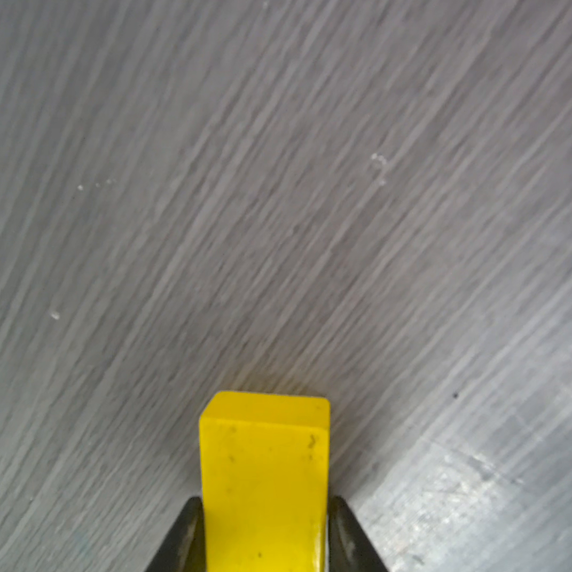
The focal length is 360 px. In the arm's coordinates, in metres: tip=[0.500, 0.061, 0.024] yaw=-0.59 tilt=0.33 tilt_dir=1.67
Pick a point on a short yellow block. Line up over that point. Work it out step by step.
Short yellow block: at (264, 436)
Going straight down, the gripper lands at: (277, 513)
Offset right in the image ≈ -0.001 m
Offset up in the image ≈ 0.026 m
Image right, in the arm's axes = (cos(yaw), sin(yaw)) = (cos(-0.59), sin(-0.59)) = (0.831, -0.556)
Image up, in the arm's axes = (-sin(yaw), cos(yaw)) = (0.556, 0.831)
Move = offset right · image right + offset up · image up = -0.001 · (0.831, -0.556) + 0.026 · (0.556, 0.831) = (0.014, 0.022) m
New position = tip + move = (0.500, 0.061) + (0.014, 0.022) = (0.514, 0.083) m
Length of the move = √(0.014² + 0.022²) = 0.026 m
Lined up already (within 0.02 m)? 0.026 ≥ 0.02, so no
